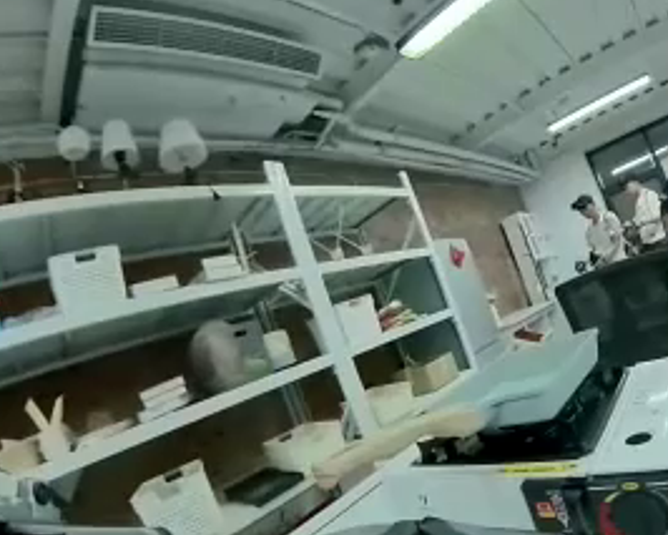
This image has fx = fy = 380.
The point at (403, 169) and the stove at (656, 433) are 144.0 inches apart.
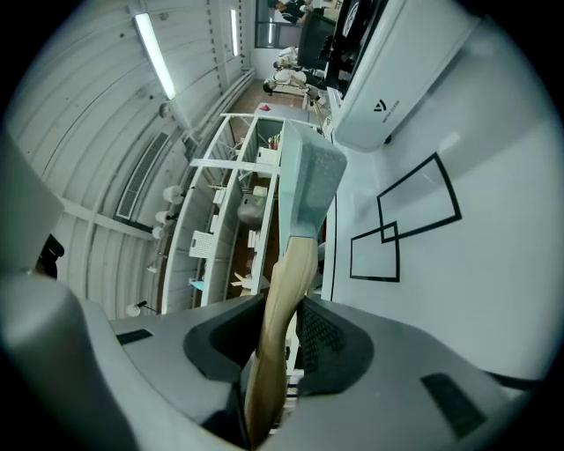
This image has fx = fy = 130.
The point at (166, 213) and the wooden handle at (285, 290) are 65.1 inches apart.
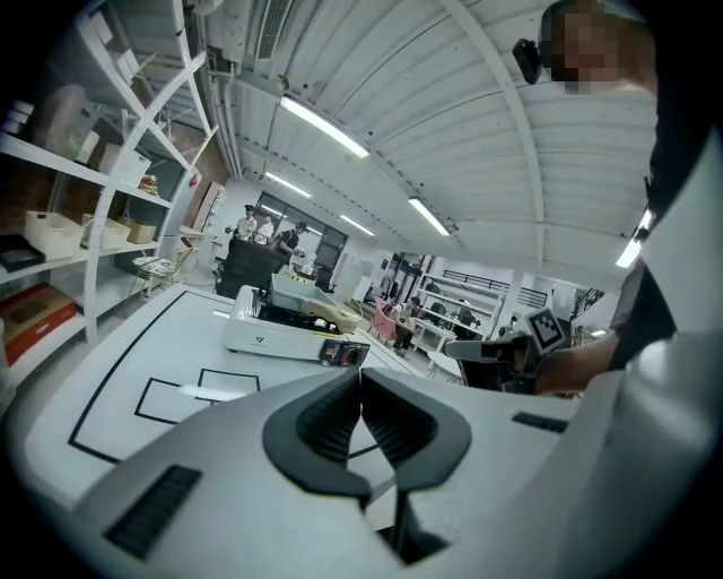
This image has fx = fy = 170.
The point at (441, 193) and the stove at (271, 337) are 123.6 inches apart.
